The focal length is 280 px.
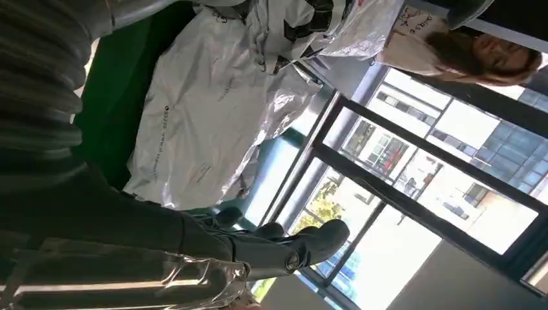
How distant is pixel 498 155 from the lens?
2521 millimetres

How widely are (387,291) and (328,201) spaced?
1.096 m

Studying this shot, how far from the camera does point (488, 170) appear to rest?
2543mm

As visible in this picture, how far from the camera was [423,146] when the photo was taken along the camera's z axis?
2706 millimetres

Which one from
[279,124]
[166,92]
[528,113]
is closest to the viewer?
[166,92]

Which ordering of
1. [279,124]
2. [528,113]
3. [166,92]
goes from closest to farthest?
1. [166,92]
2. [279,124]
3. [528,113]

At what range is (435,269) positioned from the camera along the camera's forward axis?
263.5cm

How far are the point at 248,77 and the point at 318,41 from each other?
147 millimetres

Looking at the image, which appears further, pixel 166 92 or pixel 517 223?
pixel 517 223

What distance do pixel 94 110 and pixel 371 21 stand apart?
37.2cm

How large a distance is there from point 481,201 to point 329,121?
63.15 inches

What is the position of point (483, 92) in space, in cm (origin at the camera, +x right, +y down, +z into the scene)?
(188.7, -58.4, 250.2)

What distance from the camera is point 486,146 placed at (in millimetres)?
2570

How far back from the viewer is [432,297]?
2644 mm

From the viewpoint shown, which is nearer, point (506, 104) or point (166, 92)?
point (166, 92)

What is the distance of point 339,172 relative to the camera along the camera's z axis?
3116 millimetres

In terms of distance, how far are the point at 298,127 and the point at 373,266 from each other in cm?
261.2

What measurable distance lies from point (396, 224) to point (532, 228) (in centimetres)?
104.7

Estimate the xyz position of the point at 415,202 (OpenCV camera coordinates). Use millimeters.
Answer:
(1379, 443, 2710)

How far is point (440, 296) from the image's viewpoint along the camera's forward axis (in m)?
2.610

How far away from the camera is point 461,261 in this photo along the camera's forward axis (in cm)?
253.1

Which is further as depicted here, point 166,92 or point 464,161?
point 464,161

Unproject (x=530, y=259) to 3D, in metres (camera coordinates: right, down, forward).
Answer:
(2.119, 0.851, 2.290)
